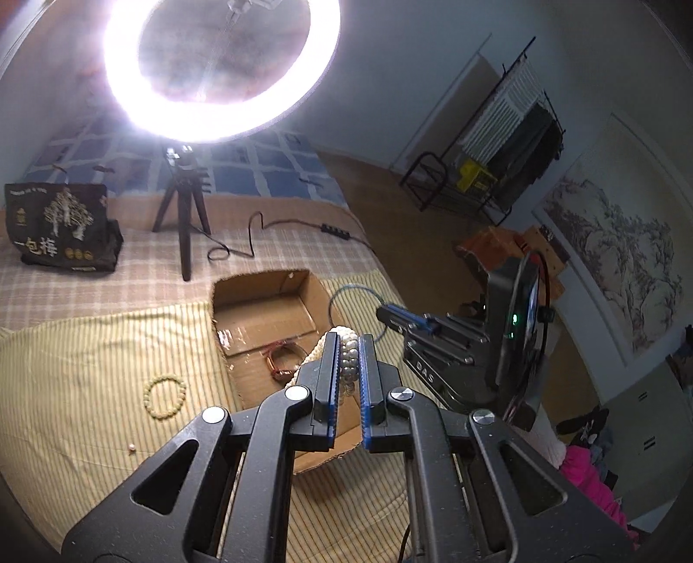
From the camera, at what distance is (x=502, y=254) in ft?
4.913

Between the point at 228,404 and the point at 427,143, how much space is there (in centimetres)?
236.5

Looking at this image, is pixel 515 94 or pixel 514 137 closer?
pixel 515 94

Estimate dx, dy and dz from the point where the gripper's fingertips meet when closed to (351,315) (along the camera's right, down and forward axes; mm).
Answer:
(7, 40, 352)

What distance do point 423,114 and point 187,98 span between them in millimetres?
2076

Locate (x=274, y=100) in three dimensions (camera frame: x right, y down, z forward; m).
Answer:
(-0.088, -0.209, 0.265)

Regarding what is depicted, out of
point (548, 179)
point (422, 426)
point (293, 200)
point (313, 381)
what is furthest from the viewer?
point (548, 179)

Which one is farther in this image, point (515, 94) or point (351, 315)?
point (515, 94)

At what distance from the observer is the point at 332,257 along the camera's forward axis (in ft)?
1.857

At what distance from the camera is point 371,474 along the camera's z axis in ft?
0.998

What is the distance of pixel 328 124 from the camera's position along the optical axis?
1.633 metres

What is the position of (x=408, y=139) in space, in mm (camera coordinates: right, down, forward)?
(506, -1113, 1978)

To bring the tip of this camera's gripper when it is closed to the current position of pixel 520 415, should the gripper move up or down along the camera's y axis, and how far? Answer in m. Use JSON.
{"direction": "down", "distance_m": 0.065}

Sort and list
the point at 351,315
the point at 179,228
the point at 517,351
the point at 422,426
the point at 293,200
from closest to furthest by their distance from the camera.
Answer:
the point at 422,426 → the point at 517,351 → the point at 179,228 → the point at 351,315 → the point at 293,200

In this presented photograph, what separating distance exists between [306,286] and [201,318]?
17.7 centimetres

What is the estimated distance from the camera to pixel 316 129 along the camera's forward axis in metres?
1.633

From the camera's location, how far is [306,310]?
0.438m

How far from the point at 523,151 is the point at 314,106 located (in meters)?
1.695

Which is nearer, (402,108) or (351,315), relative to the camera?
(351,315)

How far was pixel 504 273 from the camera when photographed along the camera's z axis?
146mm

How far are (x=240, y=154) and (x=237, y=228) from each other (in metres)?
0.350

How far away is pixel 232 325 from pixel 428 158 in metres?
2.181

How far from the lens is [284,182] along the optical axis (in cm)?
69.5

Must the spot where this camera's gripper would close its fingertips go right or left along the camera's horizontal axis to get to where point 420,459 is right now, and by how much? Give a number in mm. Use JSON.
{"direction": "right", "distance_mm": 18}

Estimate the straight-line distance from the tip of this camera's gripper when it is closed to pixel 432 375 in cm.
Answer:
8.9

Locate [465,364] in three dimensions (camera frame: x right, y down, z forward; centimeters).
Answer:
(9.4, 7.1, 18.9)

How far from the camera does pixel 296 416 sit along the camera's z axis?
71 mm
